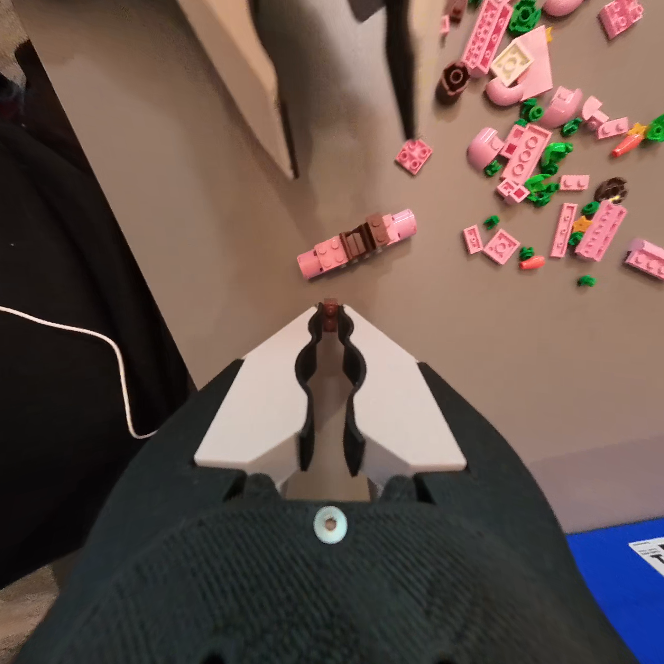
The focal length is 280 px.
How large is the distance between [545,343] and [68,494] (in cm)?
32.4

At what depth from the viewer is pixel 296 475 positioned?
8.48 inches

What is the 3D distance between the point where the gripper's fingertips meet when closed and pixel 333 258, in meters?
0.033

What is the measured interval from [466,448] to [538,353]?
6.55 inches

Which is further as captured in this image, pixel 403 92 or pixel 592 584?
pixel 592 584

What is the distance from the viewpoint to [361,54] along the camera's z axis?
0.539ft

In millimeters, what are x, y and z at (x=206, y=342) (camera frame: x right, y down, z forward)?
(-90, 8, 199)

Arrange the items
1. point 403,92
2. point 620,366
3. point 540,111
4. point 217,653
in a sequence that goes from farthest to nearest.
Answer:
point 620,366 → point 540,111 → point 403,92 → point 217,653

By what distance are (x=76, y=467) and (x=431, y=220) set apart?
0.272 metres

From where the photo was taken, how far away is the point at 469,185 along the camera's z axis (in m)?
0.175

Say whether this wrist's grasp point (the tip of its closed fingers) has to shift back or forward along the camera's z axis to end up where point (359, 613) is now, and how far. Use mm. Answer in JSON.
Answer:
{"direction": "back", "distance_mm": 112}

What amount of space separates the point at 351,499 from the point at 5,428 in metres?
0.213

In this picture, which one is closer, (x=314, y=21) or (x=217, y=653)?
(x=217, y=653)

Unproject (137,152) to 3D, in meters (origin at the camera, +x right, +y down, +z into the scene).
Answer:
(-0.124, -0.115, 0.178)

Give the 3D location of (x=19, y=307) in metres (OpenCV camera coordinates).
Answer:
(-0.173, -0.013, 0.154)

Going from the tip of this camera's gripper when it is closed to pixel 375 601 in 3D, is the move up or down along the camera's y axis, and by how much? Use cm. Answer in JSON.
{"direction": "down", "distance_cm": 5.5}

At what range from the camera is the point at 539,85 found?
159 millimetres

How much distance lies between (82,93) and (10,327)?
0.488 ft

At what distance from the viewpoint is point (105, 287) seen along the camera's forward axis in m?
0.187

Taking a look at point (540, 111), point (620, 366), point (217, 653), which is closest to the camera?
point (217, 653)

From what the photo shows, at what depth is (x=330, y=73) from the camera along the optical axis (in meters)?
0.167

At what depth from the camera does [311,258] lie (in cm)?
17.1

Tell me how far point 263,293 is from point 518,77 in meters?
0.198

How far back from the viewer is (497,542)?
48mm

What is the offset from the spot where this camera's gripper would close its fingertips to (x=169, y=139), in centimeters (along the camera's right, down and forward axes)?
(-10.3, -10.7, 2.4)

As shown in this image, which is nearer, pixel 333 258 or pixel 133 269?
pixel 333 258

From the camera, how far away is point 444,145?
0.562ft
